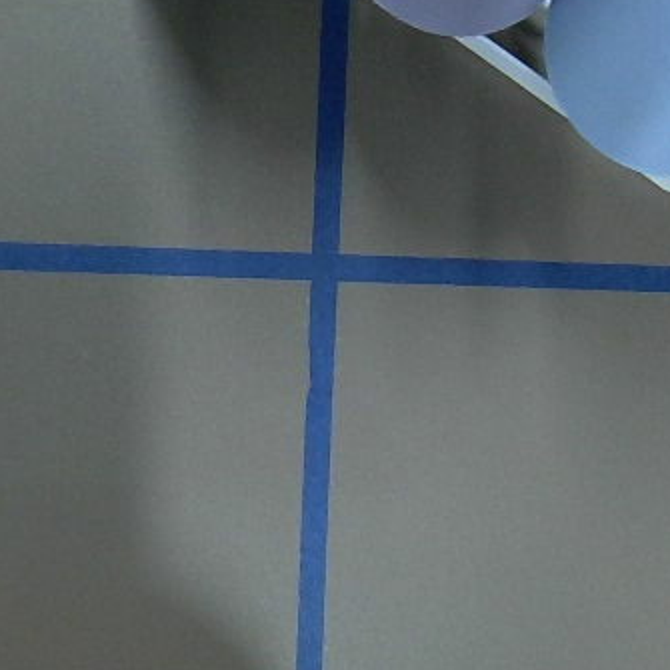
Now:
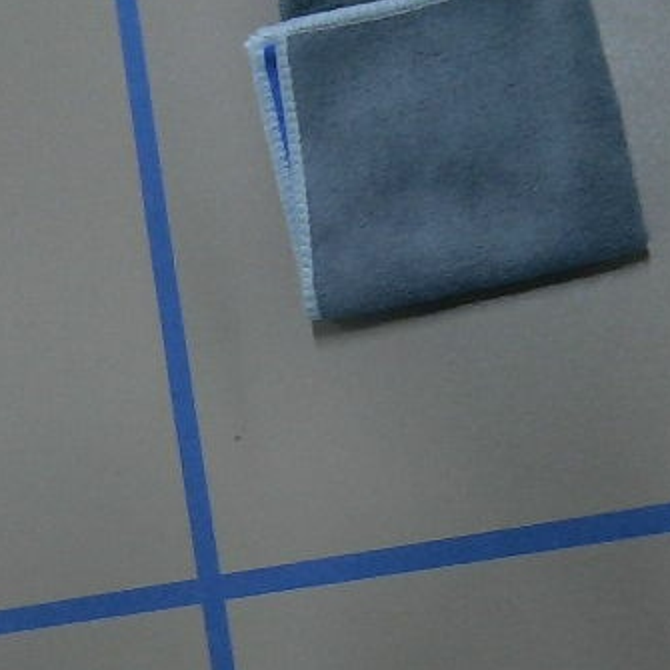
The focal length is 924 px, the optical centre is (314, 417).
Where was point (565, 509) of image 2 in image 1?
out of view
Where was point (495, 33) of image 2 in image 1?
out of view
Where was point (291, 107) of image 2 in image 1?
out of view
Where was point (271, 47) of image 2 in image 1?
out of view
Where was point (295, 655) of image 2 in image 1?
out of view
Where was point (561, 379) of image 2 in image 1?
out of view
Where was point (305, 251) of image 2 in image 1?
out of view
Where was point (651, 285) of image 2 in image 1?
out of view
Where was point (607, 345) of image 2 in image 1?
out of view
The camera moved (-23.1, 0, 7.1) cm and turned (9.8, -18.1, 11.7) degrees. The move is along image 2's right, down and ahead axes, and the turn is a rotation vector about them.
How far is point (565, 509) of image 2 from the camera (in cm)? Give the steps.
In image 1: out of view, so can't triangulate
Estimated depth ≈ 32.9 cm
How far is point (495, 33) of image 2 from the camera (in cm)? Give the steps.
In image 1: out of view, so can't triangulate
Estimated depth ≈ 33.9 cm
